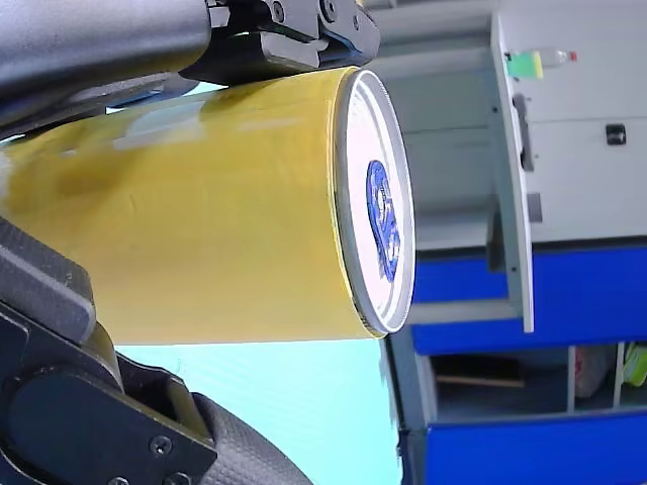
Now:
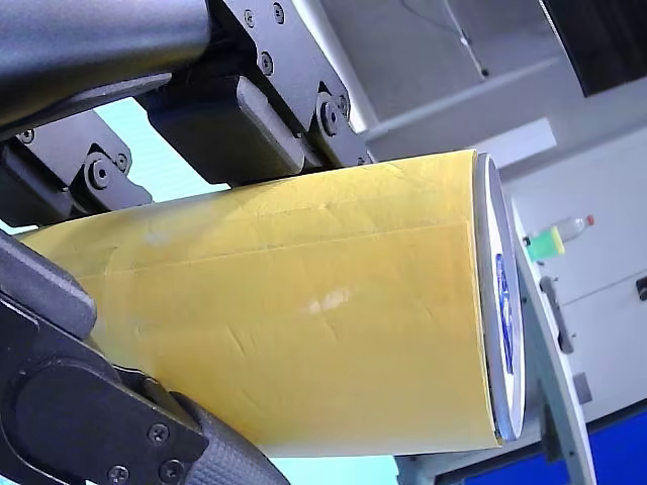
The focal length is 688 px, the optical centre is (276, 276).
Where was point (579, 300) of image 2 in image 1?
[548, 123]
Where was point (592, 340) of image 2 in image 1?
[553, 165]
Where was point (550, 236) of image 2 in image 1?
[531, 59]
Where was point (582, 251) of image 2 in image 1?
[559, 80]
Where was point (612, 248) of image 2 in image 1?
[589, 87]
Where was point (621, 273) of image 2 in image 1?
[592, 112]
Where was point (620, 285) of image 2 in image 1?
[590, 123]
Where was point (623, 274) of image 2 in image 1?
[594, 114]
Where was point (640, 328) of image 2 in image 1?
[602, 171]
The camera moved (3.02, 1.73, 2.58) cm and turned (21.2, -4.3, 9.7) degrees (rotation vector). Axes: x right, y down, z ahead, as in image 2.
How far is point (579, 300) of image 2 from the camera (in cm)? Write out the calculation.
Same point in image 1: (548, 123)
Lens distortion: too large to triangulate
Depth by eye ≈ 224.5 cm
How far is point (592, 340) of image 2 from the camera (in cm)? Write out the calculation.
Same point in image 1: (553, 165)
Lens distortion: too large to triangulate
Depth by eye ≈ 224.0 cm
